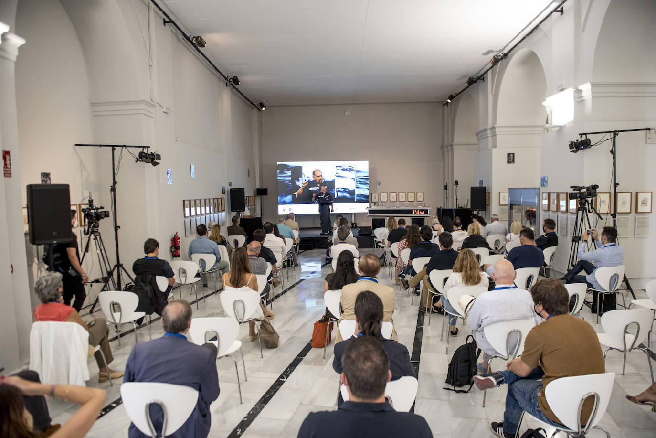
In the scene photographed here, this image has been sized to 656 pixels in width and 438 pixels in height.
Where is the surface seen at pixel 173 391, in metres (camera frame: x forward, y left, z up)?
(2.17, 0.84, -0.94)

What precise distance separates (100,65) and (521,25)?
8074 mm

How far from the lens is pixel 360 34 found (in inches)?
336

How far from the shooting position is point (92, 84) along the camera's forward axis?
673cm

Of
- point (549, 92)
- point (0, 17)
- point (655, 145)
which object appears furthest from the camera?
point (549, 92)

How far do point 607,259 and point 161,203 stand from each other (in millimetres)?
7042

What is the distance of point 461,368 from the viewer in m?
3.64

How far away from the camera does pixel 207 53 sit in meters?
9.60

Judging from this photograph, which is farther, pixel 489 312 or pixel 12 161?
pixel 12 161

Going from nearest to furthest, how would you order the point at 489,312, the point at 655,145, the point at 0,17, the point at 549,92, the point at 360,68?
the point at 489,312
the point at 0,17
the point at 655,145
the point at 549,92
the point at 360,68

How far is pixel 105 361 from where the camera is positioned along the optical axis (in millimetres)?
3789

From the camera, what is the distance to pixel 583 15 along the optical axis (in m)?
6.92

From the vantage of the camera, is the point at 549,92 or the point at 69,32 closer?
the point at 69,32

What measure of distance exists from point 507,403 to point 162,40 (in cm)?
779

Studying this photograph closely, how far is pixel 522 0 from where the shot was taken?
23.4ft

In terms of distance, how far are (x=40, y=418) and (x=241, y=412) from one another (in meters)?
1.62

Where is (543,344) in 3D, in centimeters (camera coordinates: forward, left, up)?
(242, -131, -76)

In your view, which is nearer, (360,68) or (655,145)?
(655,145)

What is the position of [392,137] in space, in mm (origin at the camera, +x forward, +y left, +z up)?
(16266, -2630, 3320)

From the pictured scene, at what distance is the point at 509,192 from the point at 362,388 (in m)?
10.0

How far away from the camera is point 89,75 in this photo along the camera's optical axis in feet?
21.9

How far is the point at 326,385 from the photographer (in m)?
3.81

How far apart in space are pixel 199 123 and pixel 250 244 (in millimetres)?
5059
